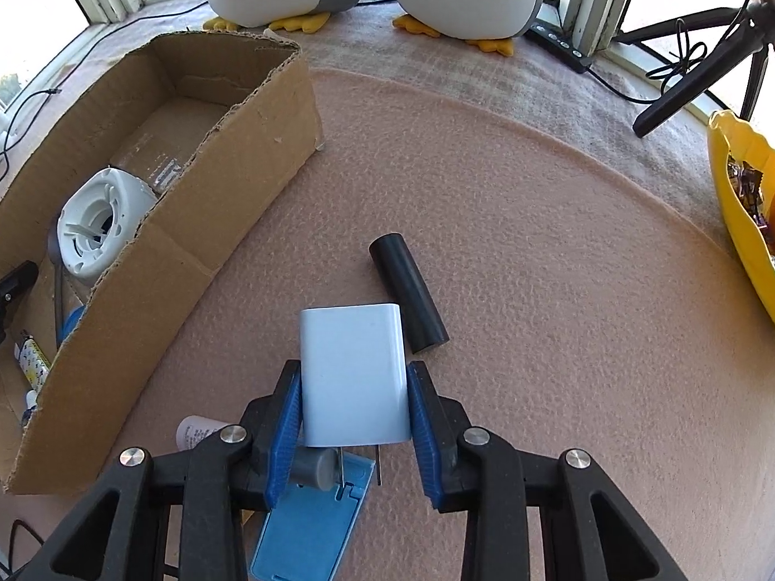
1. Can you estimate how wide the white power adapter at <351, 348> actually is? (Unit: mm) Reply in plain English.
Width-wise, the white power adapter at <351, 348> comes in at 34mm.
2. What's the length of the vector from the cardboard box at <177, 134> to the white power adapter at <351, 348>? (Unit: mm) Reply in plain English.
Between the cardboard box at <177, 134> and the white power adapter at <351, 348>, the distance is 198mm.
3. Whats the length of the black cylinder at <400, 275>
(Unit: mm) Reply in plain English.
Measured along its longest side, the black cylinder at <400, 275> is about 51mm.
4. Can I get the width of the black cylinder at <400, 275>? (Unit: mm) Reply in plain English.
The black cylinder at <400, 275> has a width of 16mm.
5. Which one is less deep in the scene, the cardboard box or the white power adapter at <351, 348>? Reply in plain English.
Between the cardboard box and the white power adapter at <351, 348>, the one more in the foreground is the white power adapter.
